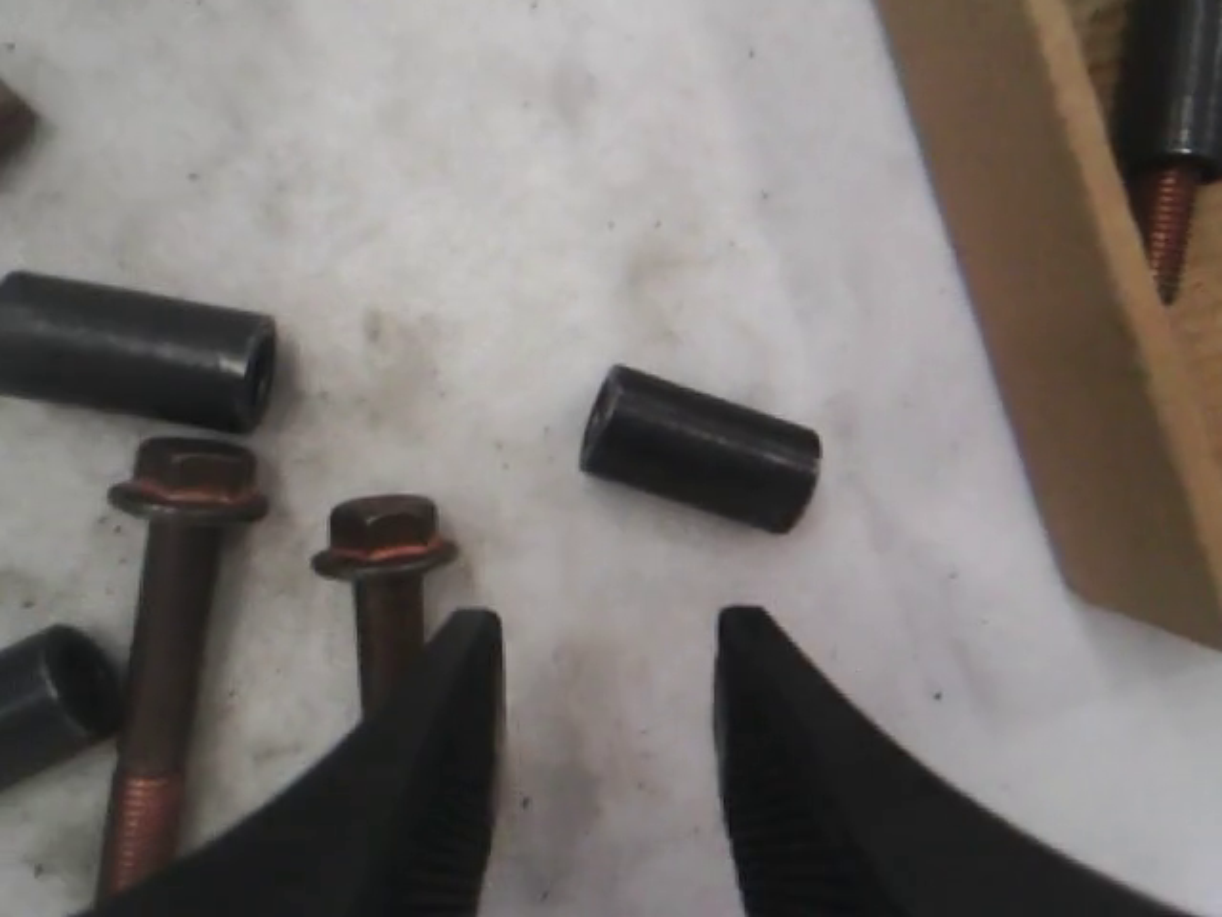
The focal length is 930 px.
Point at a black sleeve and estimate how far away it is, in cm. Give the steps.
Position in the image: (701, 446)
Edges: (685, 503), (719, 398)
Apparent size = sqrt((719 - 685)**2 + (503 - 398)**2) = 110 px
True size ~ 1.7 cm
Distance = focal length * true size / apparent size = 930 * 1.7 / 110 = 14.4 cm
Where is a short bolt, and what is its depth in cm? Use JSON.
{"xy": [386, 556], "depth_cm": 13.0}
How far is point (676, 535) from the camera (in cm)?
15.2
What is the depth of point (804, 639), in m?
0.155
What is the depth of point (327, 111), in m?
0.143
